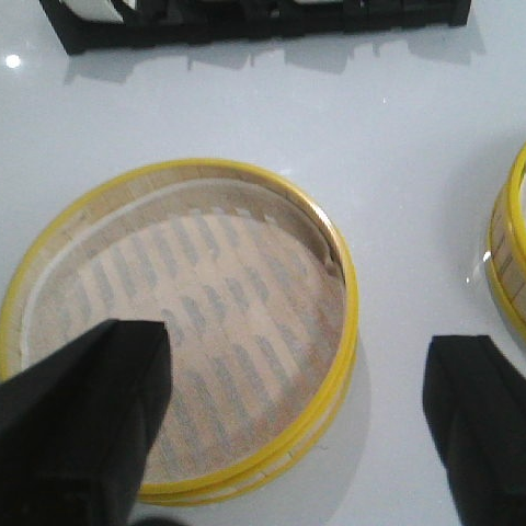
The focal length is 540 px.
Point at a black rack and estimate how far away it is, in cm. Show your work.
Position in the image: (168, 21)
Edge pixels: (53, 27), (421, 27)
Size in pixels = 421 - 53 = 368 px
Real size ≈ 35.4 cm
Depth = focal length * real size / size in pixels = 540 * 35.4 / 368 = 51.9 cm
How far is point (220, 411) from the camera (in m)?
0.325
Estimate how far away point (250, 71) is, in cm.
51.6
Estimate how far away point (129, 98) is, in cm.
50.7
